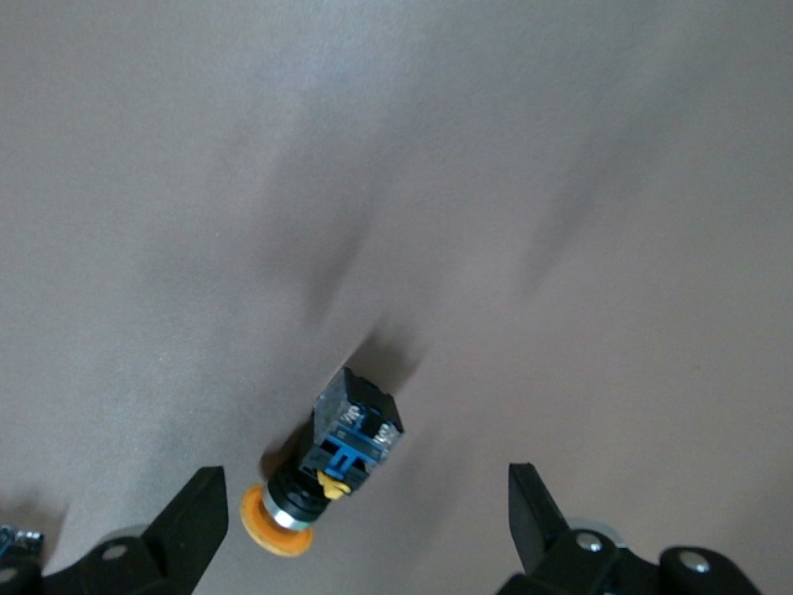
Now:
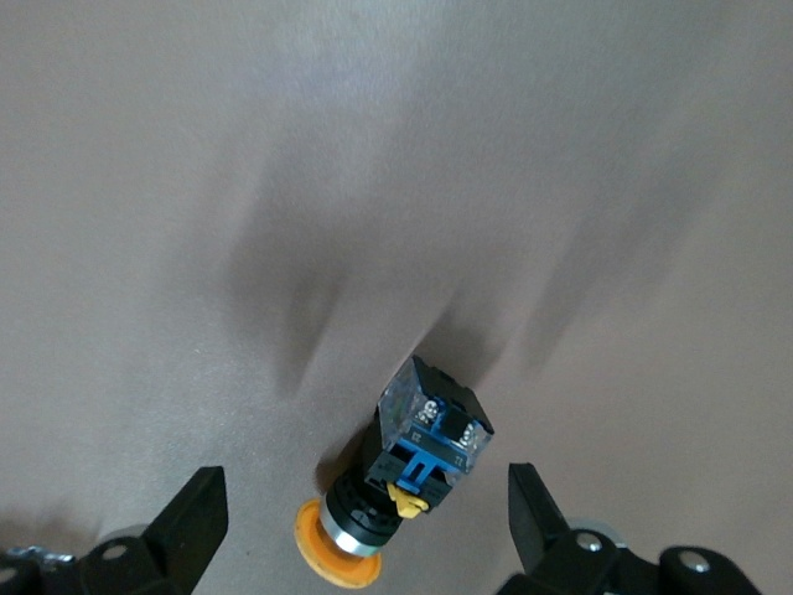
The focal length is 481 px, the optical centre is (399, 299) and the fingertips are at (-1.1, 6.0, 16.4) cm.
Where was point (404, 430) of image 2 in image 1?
[332, 429]
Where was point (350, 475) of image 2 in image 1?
[288, 464]
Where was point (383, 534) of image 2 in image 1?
[313, 512]
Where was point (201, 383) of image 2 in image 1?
[163, 387]
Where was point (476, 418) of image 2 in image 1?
[390, 420]
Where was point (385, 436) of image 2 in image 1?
[317, 433]
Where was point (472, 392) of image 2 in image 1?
[391, 397]
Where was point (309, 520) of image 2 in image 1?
[252, 501]
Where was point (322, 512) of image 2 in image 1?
[264, 495]
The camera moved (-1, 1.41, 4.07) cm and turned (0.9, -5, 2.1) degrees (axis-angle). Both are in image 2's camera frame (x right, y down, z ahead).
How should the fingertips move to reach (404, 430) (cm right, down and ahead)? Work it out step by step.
In image 1: (332, 429)
Lens distortion: small
Without the rotation = (332, 429) rotated by (-0.9, 5, -2.1) degrees = (379, 438)
Disparity in x = 379 − 404 = -25 px
Pixels from centre = 379 − 399 = -20 px
Depth = (focal length × move right − pixels from centre × move ahead) ÷ disparity = (481 × (-1) − (-20) × 4.07) ÷ (-25) = (-481 − (-81.4)) ÷ (-25) = -399.6 ÷ (-25) = 16.0 cm
Right of the camera = (x − centre x) × depth ÷ focal length = (404 − 399) × 16.0 ÷ 481 = 0.2 cm
Down from the camera = (y − centre y) × depth ÷ focal length = (430 − 299) × 16.0 ÷ 481 = 4.4 cm
Offset = (right, down, depth) − fingertips = (0.2, 4.4, 16.0) − (-1.1, 6.0, 16.4) = (1.3, -1.6, -0.4) cm
If I closed now, would that point be between the fingertips? maybe
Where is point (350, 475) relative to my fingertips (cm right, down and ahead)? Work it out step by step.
In image 1: (288, 464)
Lens distortion: small
Without the rotation = (288, 464) rotated by (-0.9, 5, -2.1) degrees = (337, 473)
Disparity in x = 337 − 350 = -13 px
Pixels from centre = 337 − 399 = -62 px
Depth = (focal length × move right − pixels from centre × move ahead) ÷ disparity = (481 × (-1) − (-62) × 4.07) ÷ (-13) = (-481 − (-252.34)) ÷ (-13) = -228.66 ÷ (-13) = 17.6 cm
Right of the camera = (x − centre x) × depth ÷ focal length = (350 − 399) × 17.6 ÷ 481 = -1.8 cm
Down from the camera = (y − centre y) × depth ÷ focal length = (475 − 299) × 17.6 ÷ 481 = 6.4 cm
Offset = (right, down, depth) − fingertips = (-1.8, 6.4, 17.6) − (-1.1, 6.0, 16.4) = (-0.7, 0.4, 1.2) cm
If I closed now, would that point be between the fingertips? maybe
